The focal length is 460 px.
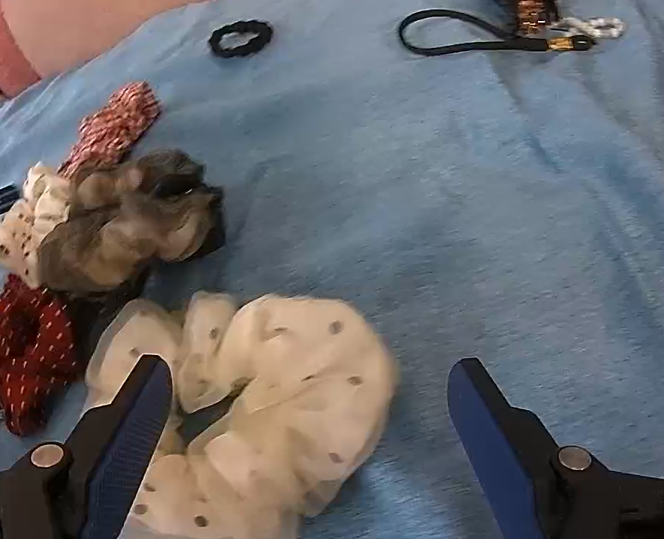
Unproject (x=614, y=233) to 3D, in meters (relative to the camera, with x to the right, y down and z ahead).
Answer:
(0.117, -0.013, 0.165)

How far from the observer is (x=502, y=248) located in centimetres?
18.2

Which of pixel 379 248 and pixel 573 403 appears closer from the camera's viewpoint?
pixel 573 403

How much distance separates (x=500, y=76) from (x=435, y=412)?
0.179m

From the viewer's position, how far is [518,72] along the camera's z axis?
226 millimetres

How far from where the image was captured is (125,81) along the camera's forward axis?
371 mm

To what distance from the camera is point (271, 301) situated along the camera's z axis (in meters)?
0.167

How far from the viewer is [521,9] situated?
0.228 meters

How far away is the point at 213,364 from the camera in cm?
16.8

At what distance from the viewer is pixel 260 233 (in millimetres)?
227

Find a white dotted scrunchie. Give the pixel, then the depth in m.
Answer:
(258, 429), 0.144 m

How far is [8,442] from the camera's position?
20.1cm

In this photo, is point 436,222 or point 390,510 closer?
point 390,510

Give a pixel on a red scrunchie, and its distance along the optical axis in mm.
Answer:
(32, 346), 203 mm

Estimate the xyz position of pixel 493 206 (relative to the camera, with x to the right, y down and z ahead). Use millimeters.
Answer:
(71, -27, 193)

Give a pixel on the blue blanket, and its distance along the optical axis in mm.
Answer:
(468, 211), 196 mm

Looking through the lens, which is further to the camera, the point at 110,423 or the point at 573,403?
the point at 573,403

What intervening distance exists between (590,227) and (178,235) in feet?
0.561

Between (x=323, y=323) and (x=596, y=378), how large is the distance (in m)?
0.100

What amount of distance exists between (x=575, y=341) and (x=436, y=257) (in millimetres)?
68
